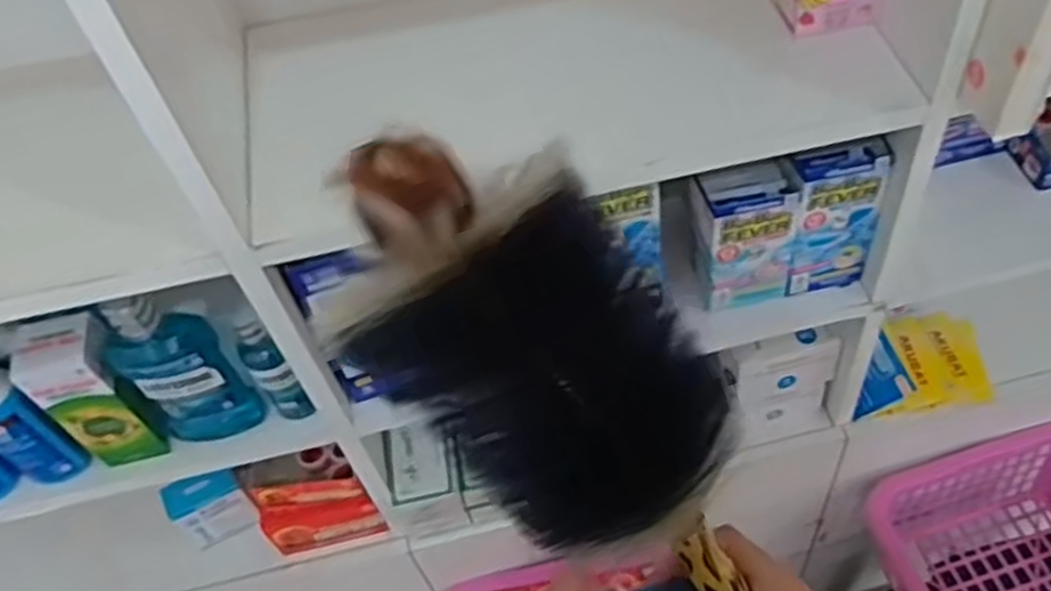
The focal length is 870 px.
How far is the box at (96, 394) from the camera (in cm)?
67.4
